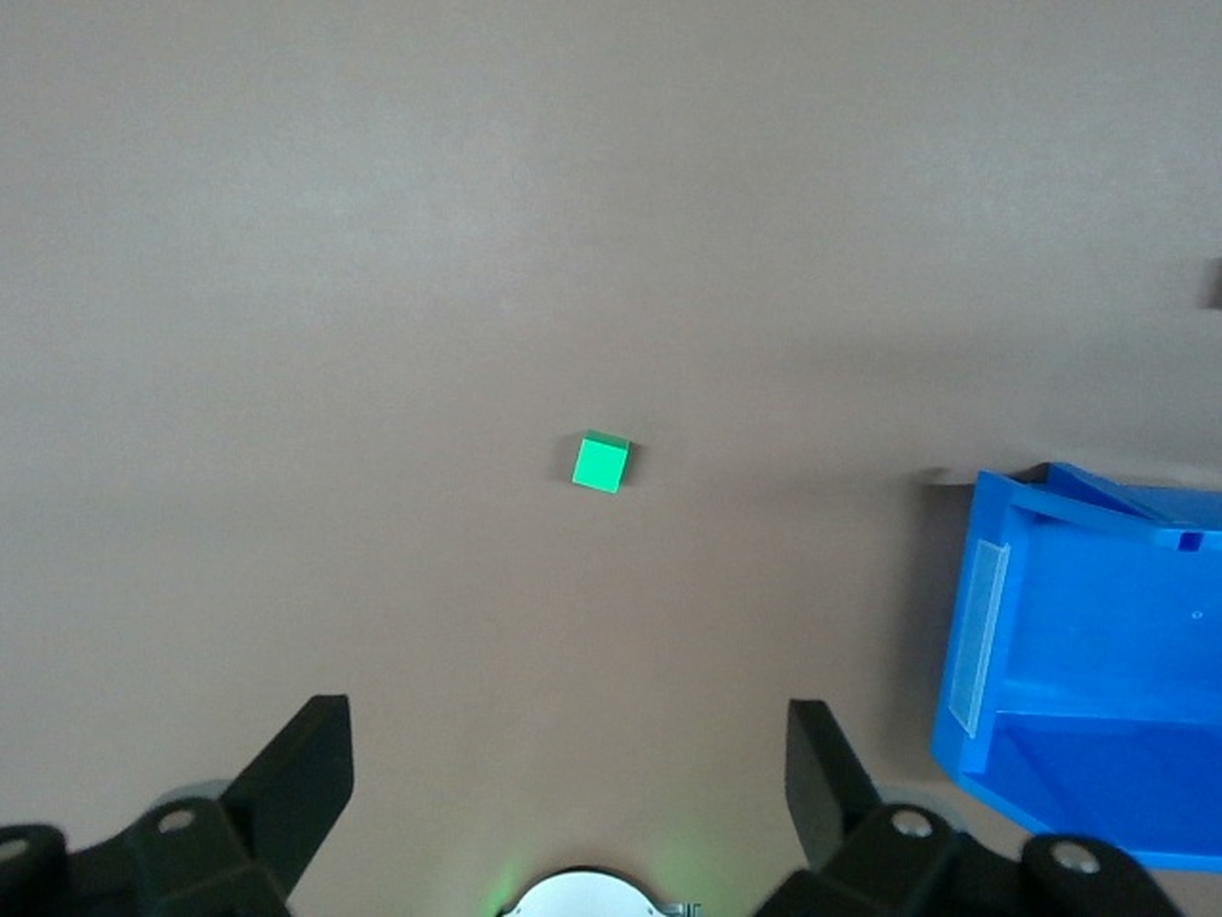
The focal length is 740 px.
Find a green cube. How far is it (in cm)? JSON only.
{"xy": [604, 453], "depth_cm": 55.6}
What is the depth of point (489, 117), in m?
0.532
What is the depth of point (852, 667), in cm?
62.1
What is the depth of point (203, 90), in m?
0.540
